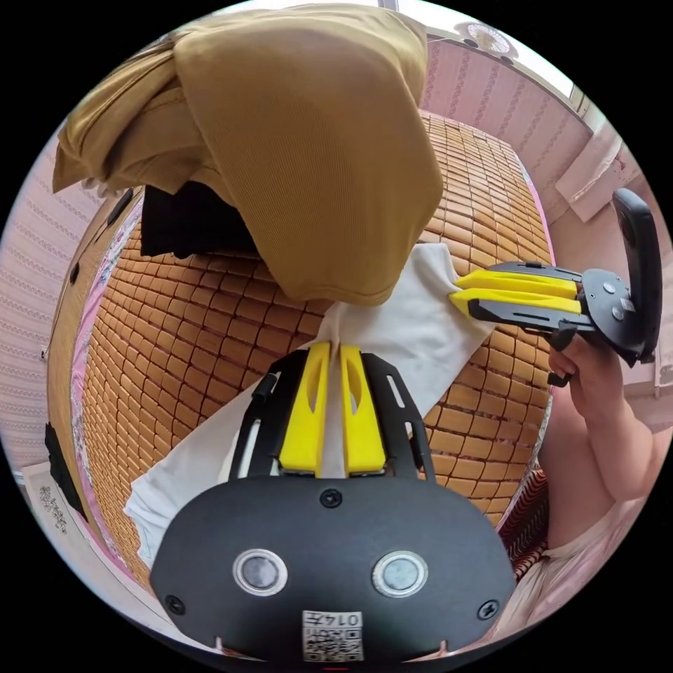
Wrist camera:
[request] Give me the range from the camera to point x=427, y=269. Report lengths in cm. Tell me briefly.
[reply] 13.4 centimetres from the camera.
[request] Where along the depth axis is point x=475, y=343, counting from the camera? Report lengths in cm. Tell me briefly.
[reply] About 13.0 centimetres.
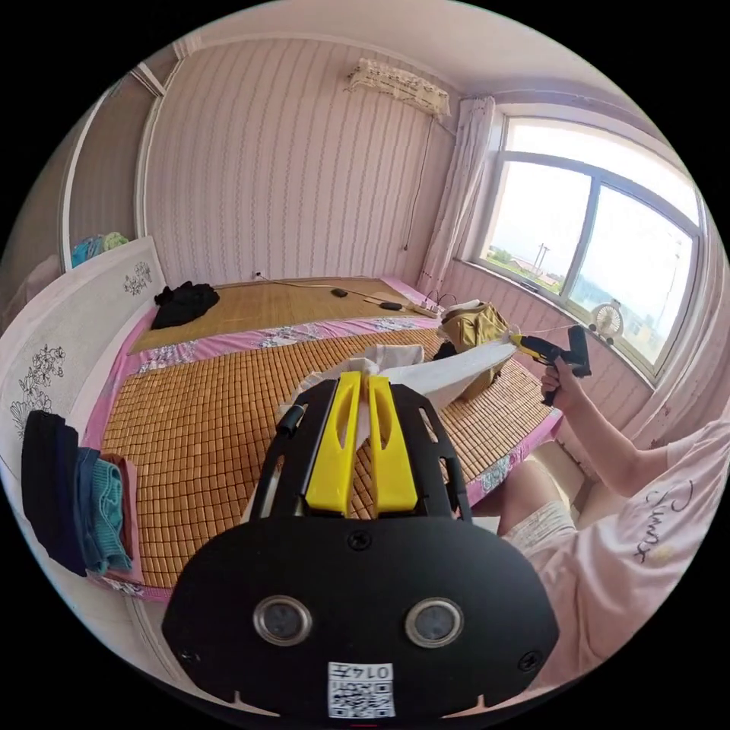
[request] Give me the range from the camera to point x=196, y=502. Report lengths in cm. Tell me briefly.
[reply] 40.3 centimetres from the camera.
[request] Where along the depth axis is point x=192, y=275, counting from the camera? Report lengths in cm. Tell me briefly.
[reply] About 145.8 centimetres.
